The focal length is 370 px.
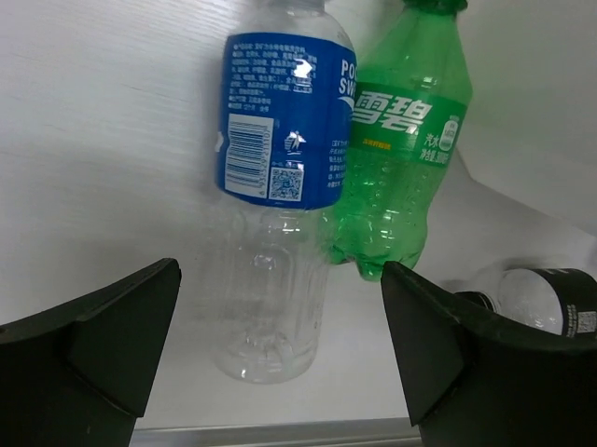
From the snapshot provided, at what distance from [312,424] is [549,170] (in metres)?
0.249

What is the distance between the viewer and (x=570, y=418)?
0.053 m

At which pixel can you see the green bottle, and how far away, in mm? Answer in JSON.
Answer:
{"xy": [401, 140], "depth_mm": 168}

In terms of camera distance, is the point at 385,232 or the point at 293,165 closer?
the point at 293,165

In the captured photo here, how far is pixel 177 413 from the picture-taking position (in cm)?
25.5

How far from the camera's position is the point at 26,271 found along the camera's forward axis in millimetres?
196

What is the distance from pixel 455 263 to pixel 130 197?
0.233m

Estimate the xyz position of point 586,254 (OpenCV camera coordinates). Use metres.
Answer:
(0.261, 0.025, 0.321)

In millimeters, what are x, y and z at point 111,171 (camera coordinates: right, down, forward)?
(-95, -29, 191)

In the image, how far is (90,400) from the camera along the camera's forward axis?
0.285ft

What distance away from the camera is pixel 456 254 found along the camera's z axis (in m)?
0.278

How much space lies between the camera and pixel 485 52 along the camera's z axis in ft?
0.663

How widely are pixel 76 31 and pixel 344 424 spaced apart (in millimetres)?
327

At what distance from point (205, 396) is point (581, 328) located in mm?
268

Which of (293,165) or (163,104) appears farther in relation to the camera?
(163,104)

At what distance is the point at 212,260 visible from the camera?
0.224 meters

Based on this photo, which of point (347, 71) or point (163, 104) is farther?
point (163, 104)

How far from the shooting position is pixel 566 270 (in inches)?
11.14

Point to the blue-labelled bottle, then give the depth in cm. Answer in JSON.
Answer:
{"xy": [280, 140], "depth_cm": 14.6}
